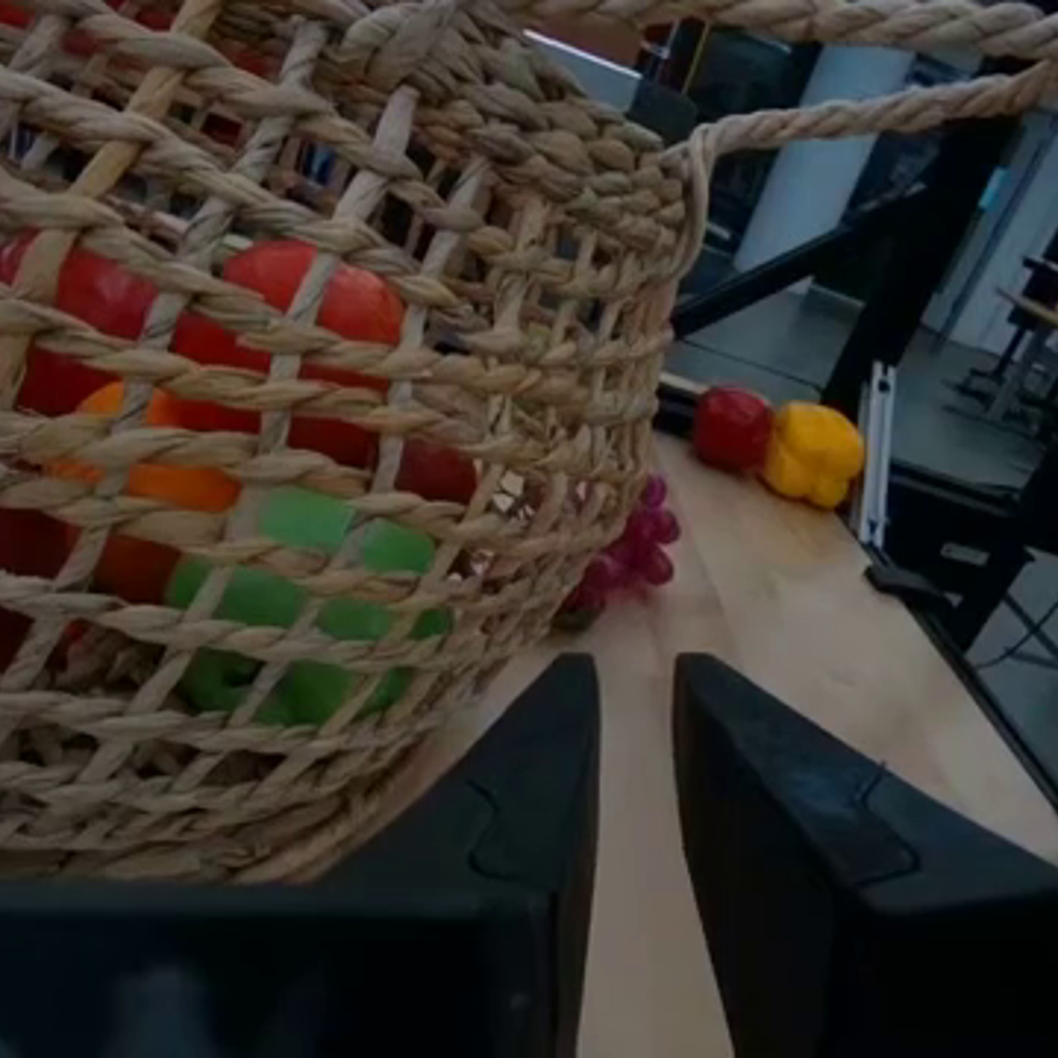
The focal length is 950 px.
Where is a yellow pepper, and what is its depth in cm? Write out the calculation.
Pixel: (818, 451)
Endpoints: (770, 441), (860, 468)
Apparent size = √((860 − 770)² + (468 − 441)²) = 94 px
Actual size ≈ 7.0 cm
Depth = focal length × actual size ÷ apparent size = 950 × 7.0 ÷ 94 = 70.7 cm
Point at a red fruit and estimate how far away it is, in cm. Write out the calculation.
Pixel: (733, 412)
Endpoints: (697, 422), (769, 436)
Apparent size = √((769 − 697)² + (436 − 422)²) = 73 px
Actual size ≈ 5.5 cm
Depth = focal length × actual size ÷ apparent size = 950 × 5.5 ÷ 73 = 71.6 cm
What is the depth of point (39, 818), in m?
0.21
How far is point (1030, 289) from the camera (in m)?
4.64
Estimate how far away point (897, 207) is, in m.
0.78
